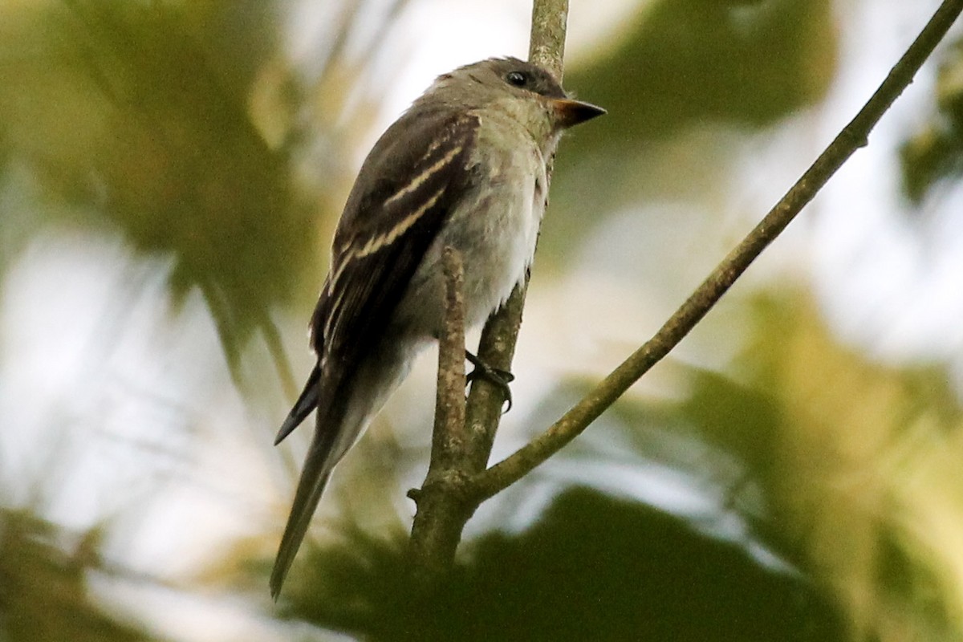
Give your best guess for how wide the bird at (404, 241) is.
a: 3 cm
b: 4 cm
Answer: b
For this image, determine the depth of the bird at (404, 241).
a: 40 cm
b: 20 cm
c: 10 cm
Answer: a
Give the true size of the bird at (404, 241) along its longest axis.
a: 14 cm
b: 9 cm
Answer: a
